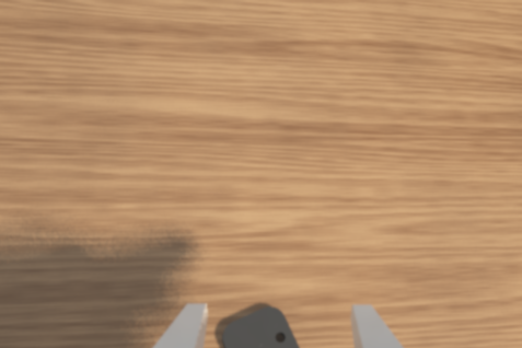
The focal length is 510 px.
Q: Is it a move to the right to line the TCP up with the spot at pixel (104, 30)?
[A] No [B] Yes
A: [A]
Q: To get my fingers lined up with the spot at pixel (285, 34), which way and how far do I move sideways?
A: 0.1in right
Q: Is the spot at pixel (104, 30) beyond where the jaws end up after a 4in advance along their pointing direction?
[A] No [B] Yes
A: [B]
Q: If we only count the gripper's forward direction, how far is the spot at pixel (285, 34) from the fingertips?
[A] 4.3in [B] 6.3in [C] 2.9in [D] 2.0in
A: [B]
